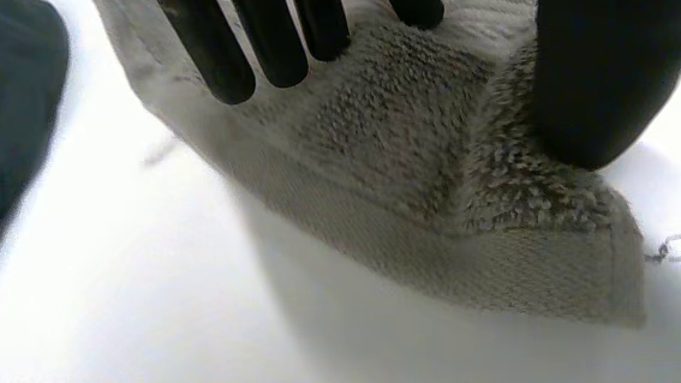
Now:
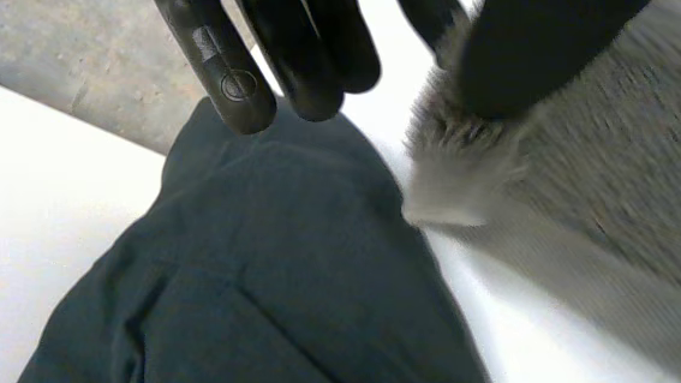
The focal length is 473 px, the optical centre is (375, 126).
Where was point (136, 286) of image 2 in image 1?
out of view
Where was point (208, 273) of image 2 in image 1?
out of view
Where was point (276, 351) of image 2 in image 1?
out of view
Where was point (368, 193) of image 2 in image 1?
[25, 45]
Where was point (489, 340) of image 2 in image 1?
[59, 134]
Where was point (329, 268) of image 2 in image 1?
out of view
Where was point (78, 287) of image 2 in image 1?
out of view
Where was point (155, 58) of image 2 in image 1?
out of view
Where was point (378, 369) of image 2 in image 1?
out of view
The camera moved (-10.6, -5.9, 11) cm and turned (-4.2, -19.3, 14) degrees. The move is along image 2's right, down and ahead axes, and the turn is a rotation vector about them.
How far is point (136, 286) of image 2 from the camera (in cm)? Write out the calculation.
Same point in image 1: out of view, so can't triangulate
Estimated depth ≈ 24.1 cm
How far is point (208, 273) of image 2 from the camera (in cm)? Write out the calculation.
Same point in image 1: out of view, so can't triangulate
Estimated depth ≈ 22.2 cm
